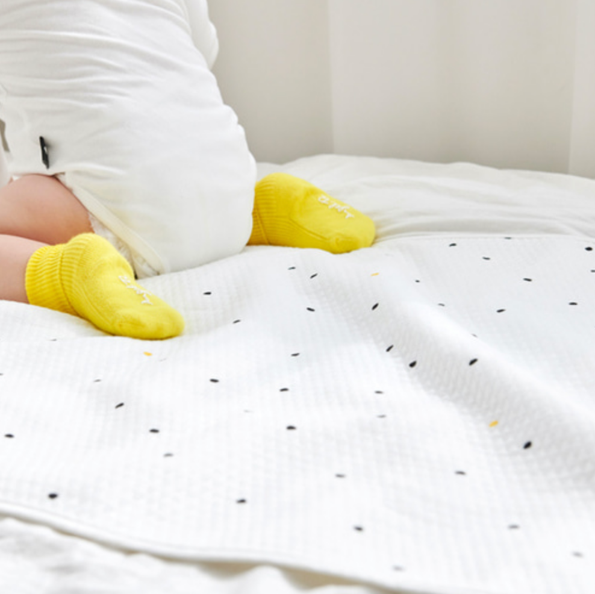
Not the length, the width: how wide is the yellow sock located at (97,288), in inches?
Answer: 2.4 in
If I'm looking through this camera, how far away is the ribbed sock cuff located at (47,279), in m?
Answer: 0.931 m
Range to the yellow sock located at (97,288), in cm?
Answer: 90.7 cm
